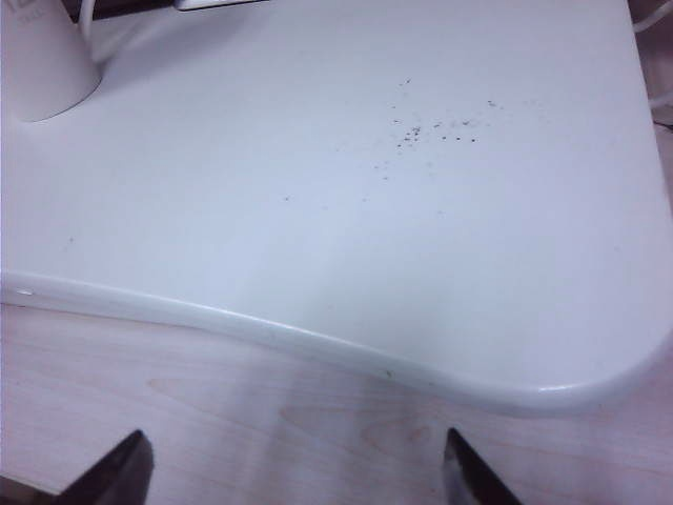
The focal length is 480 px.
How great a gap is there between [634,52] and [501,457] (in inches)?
7.71

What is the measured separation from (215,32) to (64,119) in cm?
12.8

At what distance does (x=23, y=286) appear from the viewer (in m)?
0.226

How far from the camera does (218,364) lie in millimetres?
208

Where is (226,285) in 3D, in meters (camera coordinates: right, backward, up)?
(-0.046, -0.188, -0.014)

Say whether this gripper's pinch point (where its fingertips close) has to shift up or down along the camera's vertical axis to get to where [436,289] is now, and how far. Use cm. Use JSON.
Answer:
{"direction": "up", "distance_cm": 2.4}

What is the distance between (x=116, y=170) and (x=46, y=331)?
91 millimetres

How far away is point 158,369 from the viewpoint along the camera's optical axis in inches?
8.38

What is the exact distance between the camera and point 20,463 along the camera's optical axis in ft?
0.641

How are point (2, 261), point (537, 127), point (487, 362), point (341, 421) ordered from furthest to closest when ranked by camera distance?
point (2, 261)
point (537, 127)
point (341, 421)
point (487, 362)

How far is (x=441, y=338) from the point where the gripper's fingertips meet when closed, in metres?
0.070

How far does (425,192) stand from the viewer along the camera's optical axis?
198 mm

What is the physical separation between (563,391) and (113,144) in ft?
0.887

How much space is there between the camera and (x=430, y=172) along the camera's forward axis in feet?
0.672

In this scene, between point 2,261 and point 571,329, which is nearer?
point 571,329

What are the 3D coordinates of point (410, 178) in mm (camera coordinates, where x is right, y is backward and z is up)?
(29, -205, 31)

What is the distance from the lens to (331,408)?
184mm

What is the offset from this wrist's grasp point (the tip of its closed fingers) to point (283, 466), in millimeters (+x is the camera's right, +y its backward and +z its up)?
(-12, -77, -40)

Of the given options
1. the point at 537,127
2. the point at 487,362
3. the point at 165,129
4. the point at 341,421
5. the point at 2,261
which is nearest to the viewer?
the point at 487,362

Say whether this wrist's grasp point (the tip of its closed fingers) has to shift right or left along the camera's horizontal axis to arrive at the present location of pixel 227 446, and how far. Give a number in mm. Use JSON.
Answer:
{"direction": "left", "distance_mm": 35}

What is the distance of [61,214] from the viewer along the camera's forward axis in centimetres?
25.0

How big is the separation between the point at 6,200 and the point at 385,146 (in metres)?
0.217

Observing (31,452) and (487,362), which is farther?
(31,452)

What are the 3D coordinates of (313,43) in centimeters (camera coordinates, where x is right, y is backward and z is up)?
(-1.9, -31.6, 13.6)

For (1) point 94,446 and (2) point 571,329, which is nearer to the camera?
(2) point 571,329

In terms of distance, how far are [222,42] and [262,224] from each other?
0.692 feet

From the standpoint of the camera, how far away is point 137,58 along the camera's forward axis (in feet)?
1.223
